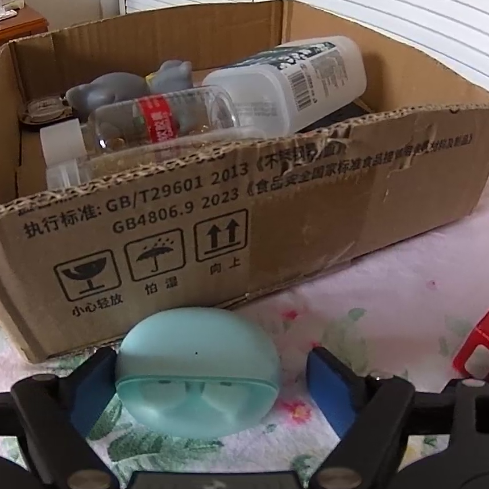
Robot gripper fingers open to 23 millimetres: is the earbud case at (197, 374) narrow enough to fit between them? -> Nope.
What depth direction, closer to the camera or farther from it, takes the cardboard box at (219, 227) to the grey figurine? -> Farther.
depth relative to the camera, the grey figurine vs the earbud case at (197, 374): farther or closer? -> Farther.
is the barcode left or right of the red label in this picture? -> Right.
To put the cardboard box at (219, 227) at the barcode, which way in the frame must it move? Answer with up or down. -> Up.
